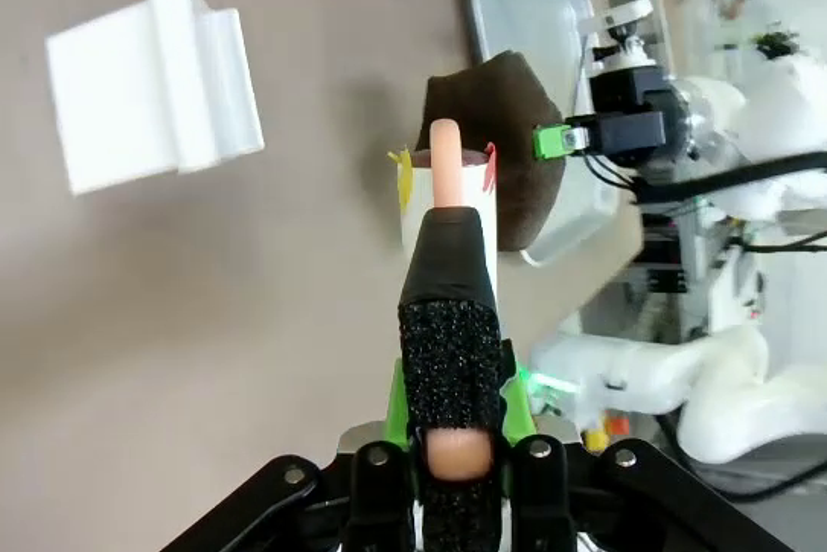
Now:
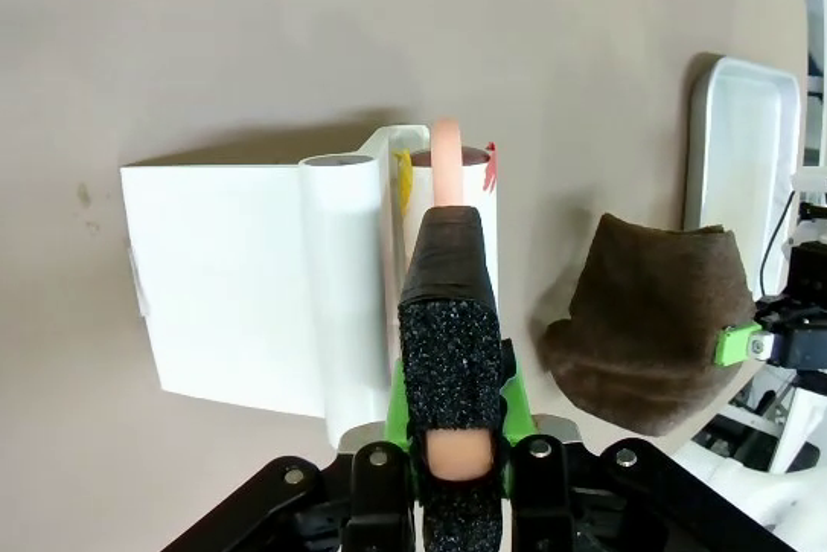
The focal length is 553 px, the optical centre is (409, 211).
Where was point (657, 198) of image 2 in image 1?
hidden
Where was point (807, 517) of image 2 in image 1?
[723, 371]
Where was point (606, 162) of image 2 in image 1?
[389, 51]
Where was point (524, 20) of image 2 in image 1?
out of view
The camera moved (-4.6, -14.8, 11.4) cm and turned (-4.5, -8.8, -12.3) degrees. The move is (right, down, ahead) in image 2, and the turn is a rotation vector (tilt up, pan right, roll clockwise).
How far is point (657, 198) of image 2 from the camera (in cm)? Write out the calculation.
Match in image 1: hidden, so can't triangulate
Depth by eye ≈ 42.7 cm
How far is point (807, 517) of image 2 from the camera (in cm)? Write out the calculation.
Match in image 1: (723, 371)
Lens distortion: too large to triangulate
Depth by eye ≈ 56.2 cm
